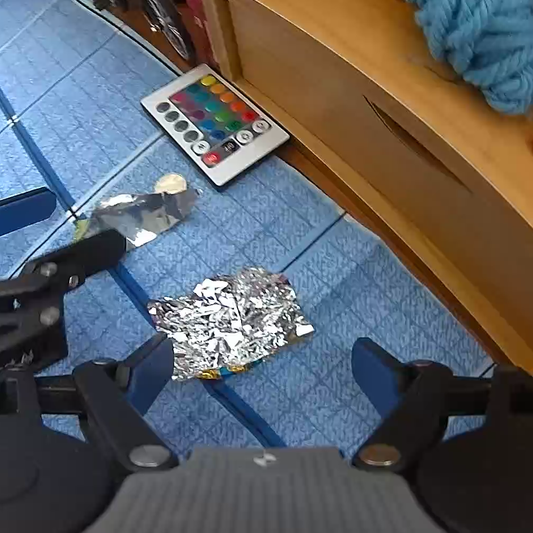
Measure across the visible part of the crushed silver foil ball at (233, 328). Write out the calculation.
Physical span ≈ 4.5 cm
Edges: (215, 277), (247, 366)
Apparent span = √((247 - 215)² + (366 - 277)²) = 95 px
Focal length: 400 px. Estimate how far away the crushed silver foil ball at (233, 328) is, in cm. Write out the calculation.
Depth = focal length · physical span / apparent span = 400 · 4.5 / 95 = 18.9 cm
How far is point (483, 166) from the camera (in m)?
0.109
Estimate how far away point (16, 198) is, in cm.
18.3
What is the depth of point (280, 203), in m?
0.200
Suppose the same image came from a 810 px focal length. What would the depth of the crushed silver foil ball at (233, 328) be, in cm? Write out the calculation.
Depth = focal length · physical span / apparent span = 810 · 4.5 / 95 = 38.4 cm
